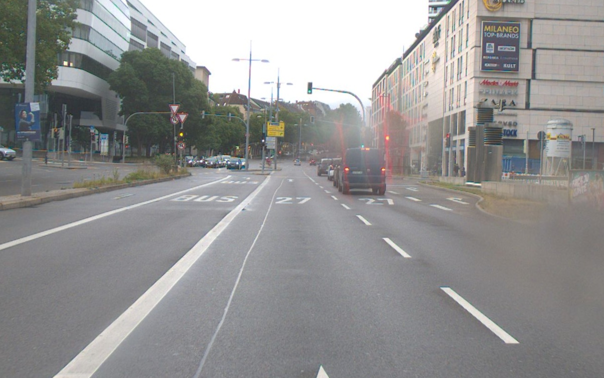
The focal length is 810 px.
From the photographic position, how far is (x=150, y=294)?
30.6 feet

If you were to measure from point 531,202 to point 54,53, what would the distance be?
42.9 m

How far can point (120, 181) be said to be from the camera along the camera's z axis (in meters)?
39.2

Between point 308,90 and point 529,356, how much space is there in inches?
2557

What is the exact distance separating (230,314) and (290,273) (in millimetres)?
2877

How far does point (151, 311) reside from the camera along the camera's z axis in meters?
8.31

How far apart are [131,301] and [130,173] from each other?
37181 mm

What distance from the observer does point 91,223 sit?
59.5 feet

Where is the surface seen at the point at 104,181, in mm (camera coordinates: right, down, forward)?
(-9351, -332, 38175)

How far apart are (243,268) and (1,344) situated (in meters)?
4.95

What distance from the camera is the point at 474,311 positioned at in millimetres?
8555

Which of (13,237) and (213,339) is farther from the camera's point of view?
(13,237)

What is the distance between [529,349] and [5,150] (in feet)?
261

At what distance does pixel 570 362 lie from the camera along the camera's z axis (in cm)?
651

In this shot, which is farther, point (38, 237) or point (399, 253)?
point (38, 237)

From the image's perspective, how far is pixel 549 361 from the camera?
6.56 m

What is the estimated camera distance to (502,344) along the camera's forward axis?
7079 millimetres

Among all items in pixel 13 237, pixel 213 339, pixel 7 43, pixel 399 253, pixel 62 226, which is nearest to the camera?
pixel 213 339

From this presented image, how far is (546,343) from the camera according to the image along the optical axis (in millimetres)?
7093

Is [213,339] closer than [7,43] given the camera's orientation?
Yes

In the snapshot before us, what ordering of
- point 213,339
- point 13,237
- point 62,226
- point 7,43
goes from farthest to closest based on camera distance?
1. point 7,43
2. point 62,226
3. point 13,237
4. point 213,339

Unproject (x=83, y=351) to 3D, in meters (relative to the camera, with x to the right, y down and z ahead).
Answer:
(-1.77, 1.26, 6.62)

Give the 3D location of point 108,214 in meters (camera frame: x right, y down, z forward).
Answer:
(-4.94, 0.61, 20.57)
